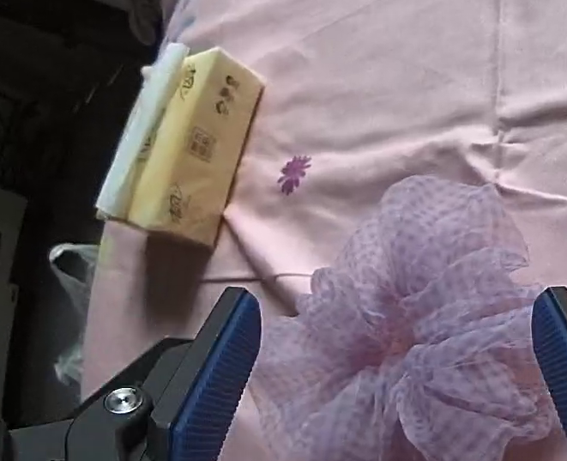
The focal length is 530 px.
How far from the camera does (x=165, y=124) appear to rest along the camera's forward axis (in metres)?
0.321

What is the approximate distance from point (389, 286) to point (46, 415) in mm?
1795

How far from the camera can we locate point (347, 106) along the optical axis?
0.279 m

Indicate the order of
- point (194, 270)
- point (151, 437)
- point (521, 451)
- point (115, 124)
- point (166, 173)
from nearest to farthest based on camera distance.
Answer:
point (151, 437) < point (521, 451) < point (166, 173) < point (194, 270) < point (115, 124)

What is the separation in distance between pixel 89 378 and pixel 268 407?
28.8cm

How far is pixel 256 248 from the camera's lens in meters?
0.288

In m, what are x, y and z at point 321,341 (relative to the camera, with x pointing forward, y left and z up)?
(0.186, -0.012, -0.039)

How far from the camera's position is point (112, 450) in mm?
75

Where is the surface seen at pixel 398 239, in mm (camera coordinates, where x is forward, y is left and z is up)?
(172, -38, -3)

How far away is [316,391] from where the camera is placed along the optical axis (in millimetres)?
183

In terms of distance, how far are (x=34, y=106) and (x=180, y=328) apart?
2157mm

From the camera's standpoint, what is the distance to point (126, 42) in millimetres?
1329

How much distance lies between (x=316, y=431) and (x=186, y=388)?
0.094 metres

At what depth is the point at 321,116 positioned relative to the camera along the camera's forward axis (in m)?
0.293

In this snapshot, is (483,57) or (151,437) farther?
(483,57)

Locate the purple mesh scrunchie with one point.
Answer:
[413,353]

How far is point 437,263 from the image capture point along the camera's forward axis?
163 mm

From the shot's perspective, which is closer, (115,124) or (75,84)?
(115,124)
